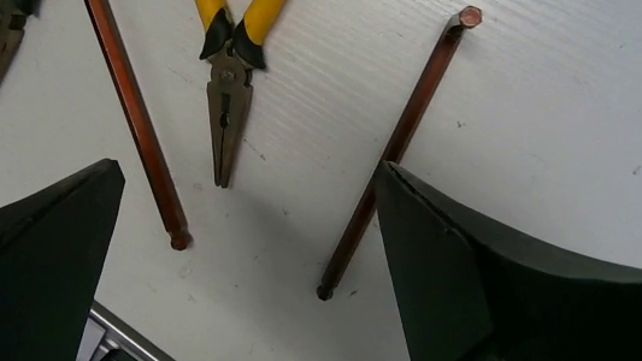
Input: Sideways adjustment for the pliers @ column 231, row 46 (cm)? Return JSON. Positive means right.
Output: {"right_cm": -1.2}
Input: The thin coppery L-shaped hex key @ column 469, row 18 on the left side of the tool? Return JSON.
Output: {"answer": false}
Input: For this image, determine the depth of the thin coppery L-shaped hex key @ column 469, row 18. Use cm. Return JSON.
Output: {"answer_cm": 17.4}
